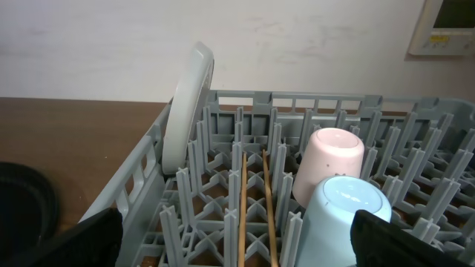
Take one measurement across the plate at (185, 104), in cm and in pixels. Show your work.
Actual size ≈ 15.3 cm
Opposite edges: (165, 174), (206, 47)
Apparent size = sqrt((206 - 165)^2 + (174 - 47)^2) = 133 px
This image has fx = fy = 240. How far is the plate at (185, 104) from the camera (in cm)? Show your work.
Depth = focal length * actual size / apparent size = 240 * 15.3 / 133 = 27.6 cm
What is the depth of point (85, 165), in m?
0.402
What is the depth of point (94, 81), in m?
0.628
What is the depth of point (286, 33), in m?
0.546
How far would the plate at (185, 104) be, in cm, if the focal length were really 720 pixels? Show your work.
Depth = focal length * actual size / apparent size = 720 * 15.3 / 133 = 82.8 cm
